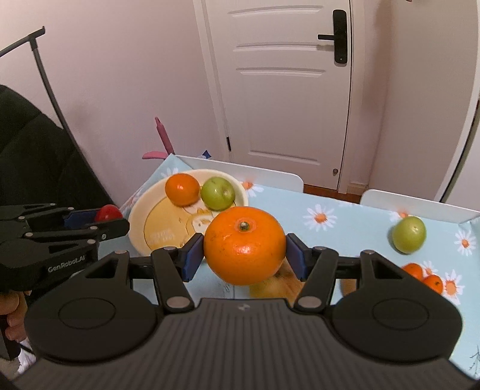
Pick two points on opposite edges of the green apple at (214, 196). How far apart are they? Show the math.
True size ≈ 5.2 cm
Edges: (206, 205), (229, 182)
Size in the image = √((229 − 206)² + (205 − 182)²) = 33 px
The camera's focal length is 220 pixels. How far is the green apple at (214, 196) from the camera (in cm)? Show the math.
Depth = focal length × true size ÷ size in the image = 220 × 5.2 ÷ 33 = 34.7 cm
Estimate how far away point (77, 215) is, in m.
0.179
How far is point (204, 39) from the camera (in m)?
1.065
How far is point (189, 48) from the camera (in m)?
1.025
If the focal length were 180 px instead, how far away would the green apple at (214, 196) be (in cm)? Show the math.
Depth = focal length × true size ÷ size in the image = 180 × 5.2 ÷ 33 = 28.4 cm
